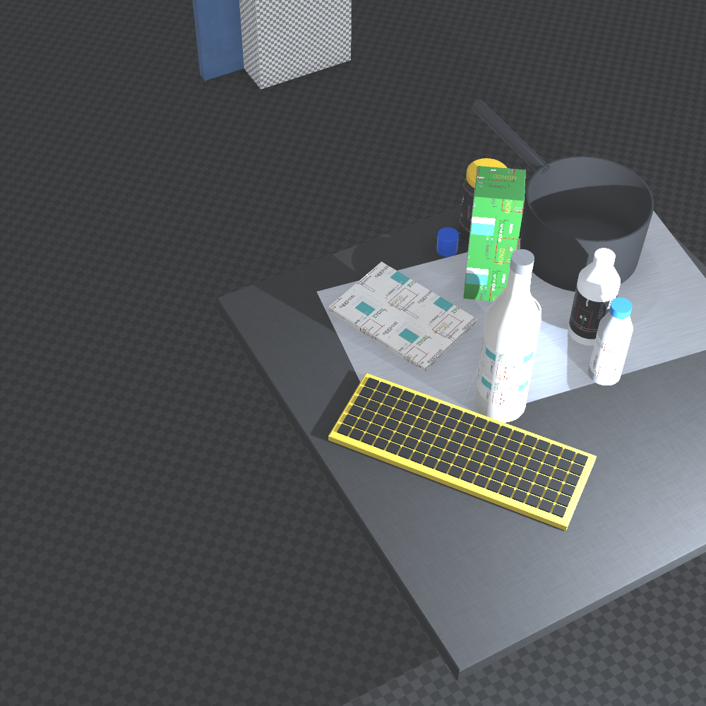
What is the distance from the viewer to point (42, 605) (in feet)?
8.441

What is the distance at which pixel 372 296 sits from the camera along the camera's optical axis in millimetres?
1962

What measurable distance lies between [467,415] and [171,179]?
1.851 meters

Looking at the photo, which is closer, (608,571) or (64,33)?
(608,571)

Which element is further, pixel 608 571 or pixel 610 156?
pixel 610 156

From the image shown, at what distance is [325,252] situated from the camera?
3.253 meters

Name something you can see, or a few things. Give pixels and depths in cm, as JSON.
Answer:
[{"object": "bottle", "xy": [611, 343], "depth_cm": 179.1}, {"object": "cylinder", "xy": [447, 241], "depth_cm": 200.8}]

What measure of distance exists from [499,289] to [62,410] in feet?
4.391

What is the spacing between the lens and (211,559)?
264.8 cm

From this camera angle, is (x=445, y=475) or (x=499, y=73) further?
(x=499, y=73)

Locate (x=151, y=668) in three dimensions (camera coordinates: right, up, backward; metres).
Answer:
(-0.401, -0.629, -2.483)

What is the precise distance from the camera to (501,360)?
5.617 feet

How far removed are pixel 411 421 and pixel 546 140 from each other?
77.02 inches

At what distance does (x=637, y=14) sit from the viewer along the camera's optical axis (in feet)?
13.002

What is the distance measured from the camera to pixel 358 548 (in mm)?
2669

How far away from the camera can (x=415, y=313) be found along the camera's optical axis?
194.0 centimetres

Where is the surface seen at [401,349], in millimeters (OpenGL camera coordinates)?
(73, 6, -1892)

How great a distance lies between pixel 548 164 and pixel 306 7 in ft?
5.757
